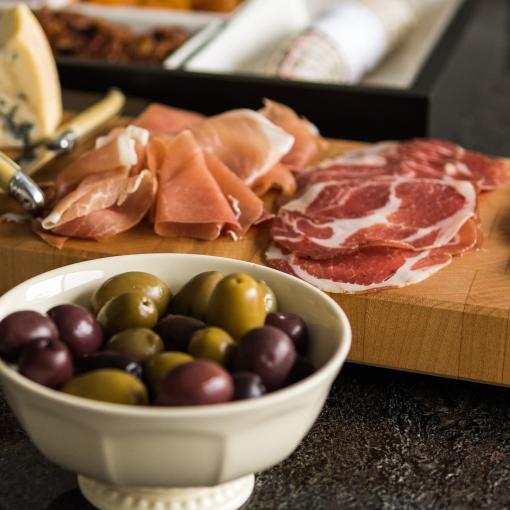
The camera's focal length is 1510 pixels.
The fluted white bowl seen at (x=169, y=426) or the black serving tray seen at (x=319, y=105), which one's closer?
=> The fluted white bowl, it seems.
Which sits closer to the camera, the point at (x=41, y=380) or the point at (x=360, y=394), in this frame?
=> The point at (x=41, y=380), I think.
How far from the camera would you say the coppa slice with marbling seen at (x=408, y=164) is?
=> Its depth is about 76.1 cm.
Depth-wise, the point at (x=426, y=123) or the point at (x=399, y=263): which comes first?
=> Pretty sure it's the point at (x=399, y=263).
